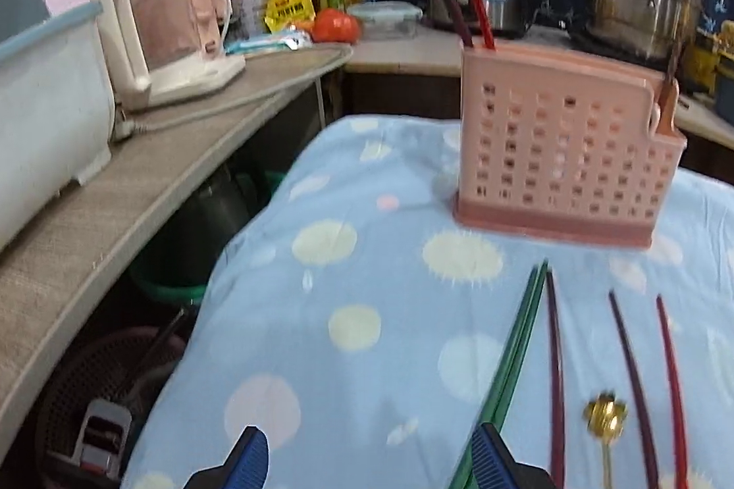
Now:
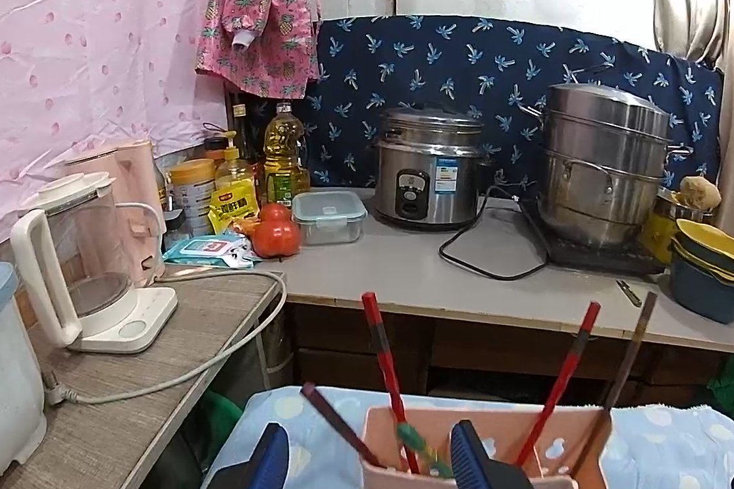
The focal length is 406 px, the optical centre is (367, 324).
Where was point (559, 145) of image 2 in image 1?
out of view
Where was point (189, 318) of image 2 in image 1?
[258, 75]
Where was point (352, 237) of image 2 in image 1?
[408, 34]
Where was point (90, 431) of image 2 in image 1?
[161, 143]
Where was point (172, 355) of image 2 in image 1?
[245, 90]
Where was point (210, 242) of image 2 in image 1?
[269, 37]
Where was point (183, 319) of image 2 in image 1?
[251, 77]
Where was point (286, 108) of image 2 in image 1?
out of view
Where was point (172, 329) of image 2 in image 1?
[242, 80]
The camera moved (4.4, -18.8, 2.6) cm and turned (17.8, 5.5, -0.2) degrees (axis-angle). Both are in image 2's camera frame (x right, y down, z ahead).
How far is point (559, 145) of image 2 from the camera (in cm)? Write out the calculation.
Same point in image 1: out of view, so can't triangulate
Depth by eye: about 67.0 cm
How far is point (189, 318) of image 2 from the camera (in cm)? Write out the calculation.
Same point in image 1: (258, 75)
Lens distortion: too large to triangulate
Depth by eye: about 52.8 cm
